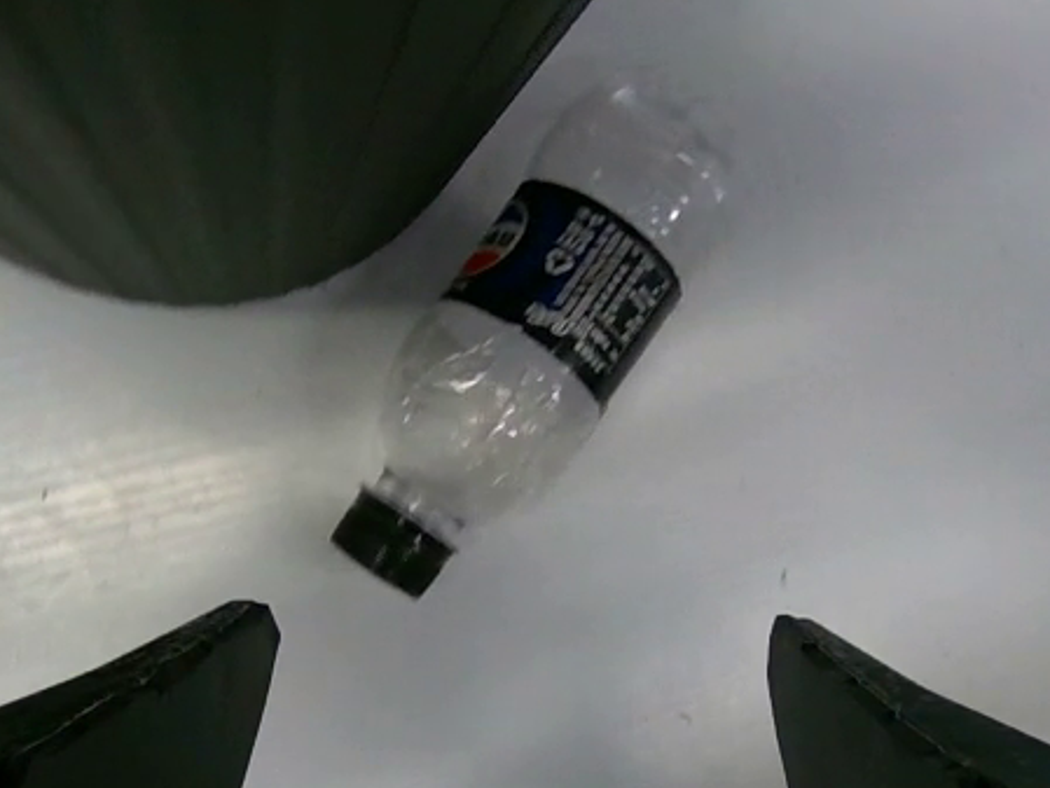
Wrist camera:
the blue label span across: 4.9 centimeters.
